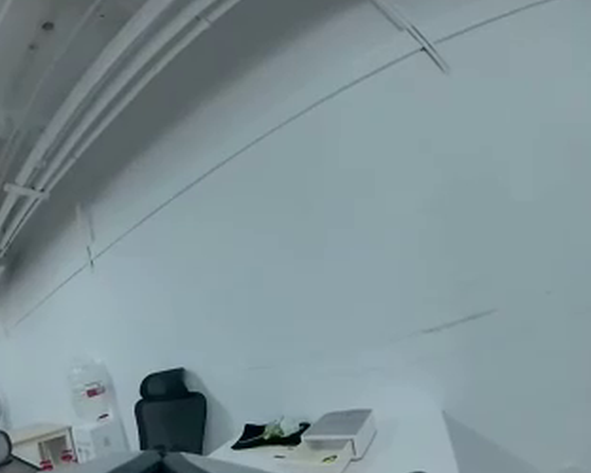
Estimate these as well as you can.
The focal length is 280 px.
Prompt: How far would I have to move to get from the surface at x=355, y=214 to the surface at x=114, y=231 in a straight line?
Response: 1.56 m

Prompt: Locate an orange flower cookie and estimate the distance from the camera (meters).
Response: Can't see any orange flower cookie

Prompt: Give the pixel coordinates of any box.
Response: x=343, y=432

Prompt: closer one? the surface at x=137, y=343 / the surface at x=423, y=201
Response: The surface at x=423, y=201

